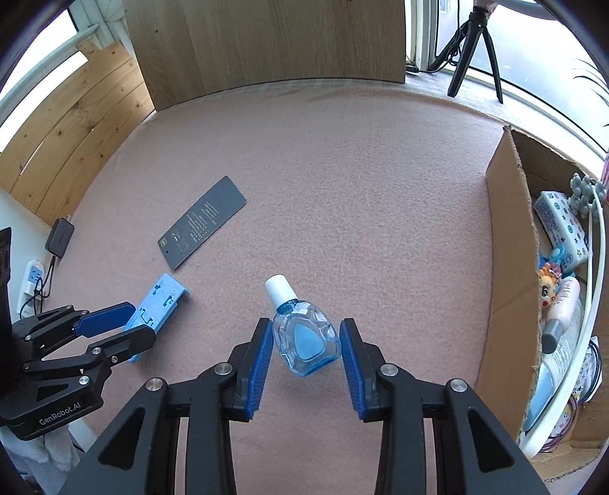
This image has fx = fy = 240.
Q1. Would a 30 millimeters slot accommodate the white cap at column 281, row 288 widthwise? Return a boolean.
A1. true

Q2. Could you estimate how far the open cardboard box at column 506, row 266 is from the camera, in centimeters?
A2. The camera is 11.5 centimeters from the open cardboard box at column 506, row 266.

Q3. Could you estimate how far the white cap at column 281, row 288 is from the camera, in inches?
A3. Its depth is about 5.1 inches.

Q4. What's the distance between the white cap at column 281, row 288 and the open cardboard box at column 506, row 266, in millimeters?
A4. Straight line: 149 millimeters.

